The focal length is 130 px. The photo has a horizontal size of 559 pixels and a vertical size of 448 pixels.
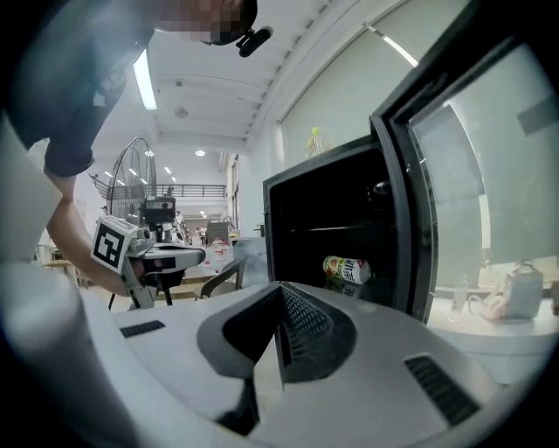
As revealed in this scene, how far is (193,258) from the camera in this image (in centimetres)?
20.3

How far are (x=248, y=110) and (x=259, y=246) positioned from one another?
2512mm

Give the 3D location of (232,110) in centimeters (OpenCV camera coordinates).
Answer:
(-91.1, -208.6, 201.7)

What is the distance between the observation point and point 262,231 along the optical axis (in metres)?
2.042

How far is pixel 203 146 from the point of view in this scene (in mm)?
2544

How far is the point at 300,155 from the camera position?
1.609 m

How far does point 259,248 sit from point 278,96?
2273 millimetres

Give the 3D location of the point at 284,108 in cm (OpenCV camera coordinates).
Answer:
(6.0, -178.8, 176.0)

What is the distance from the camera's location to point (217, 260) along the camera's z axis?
80.94 inches

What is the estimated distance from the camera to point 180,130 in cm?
215.3

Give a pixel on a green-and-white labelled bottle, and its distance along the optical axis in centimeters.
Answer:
[347, 269], 43.9 centimeters

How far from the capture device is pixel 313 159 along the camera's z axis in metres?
0.326

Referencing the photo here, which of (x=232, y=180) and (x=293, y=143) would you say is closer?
(x=293, y=143)

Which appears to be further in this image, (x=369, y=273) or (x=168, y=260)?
(x=369, y=273)

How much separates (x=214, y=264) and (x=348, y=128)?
2.575 meters

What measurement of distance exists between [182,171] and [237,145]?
3.286m

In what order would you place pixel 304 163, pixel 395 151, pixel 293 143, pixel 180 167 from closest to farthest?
pixel 395 151, pixel 304 163, pixel 293 143, pixel 180 167

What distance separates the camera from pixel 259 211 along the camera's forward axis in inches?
92.66
